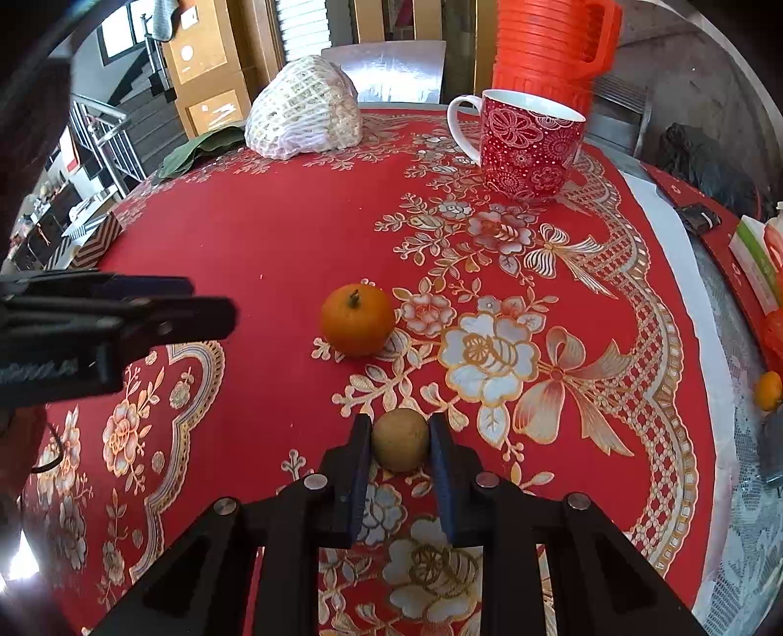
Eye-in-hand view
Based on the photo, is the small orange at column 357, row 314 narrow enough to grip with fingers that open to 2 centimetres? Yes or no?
no
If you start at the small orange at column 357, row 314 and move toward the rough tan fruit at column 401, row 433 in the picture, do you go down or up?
down
